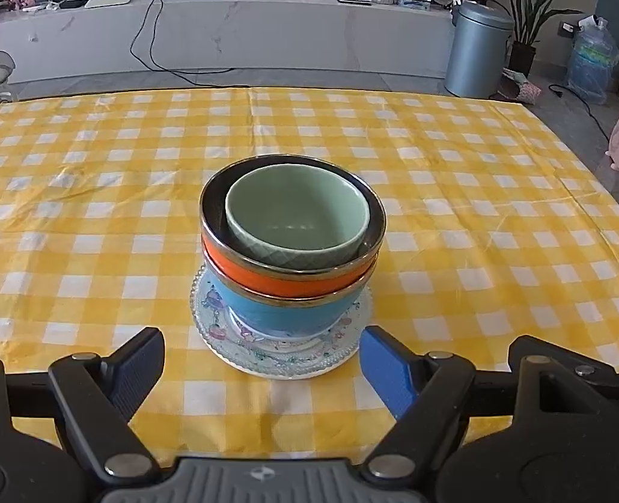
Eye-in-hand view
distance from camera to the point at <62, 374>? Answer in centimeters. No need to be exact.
roughly 8 cm
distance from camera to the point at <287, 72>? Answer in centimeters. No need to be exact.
roughly 176 cm
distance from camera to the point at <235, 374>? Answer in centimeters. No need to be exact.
roughly 32 cm
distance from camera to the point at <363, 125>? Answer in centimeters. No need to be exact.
roughly 63 cm
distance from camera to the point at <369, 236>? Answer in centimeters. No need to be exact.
roughly 29 cm
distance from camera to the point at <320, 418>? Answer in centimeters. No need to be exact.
roughly 31 cm
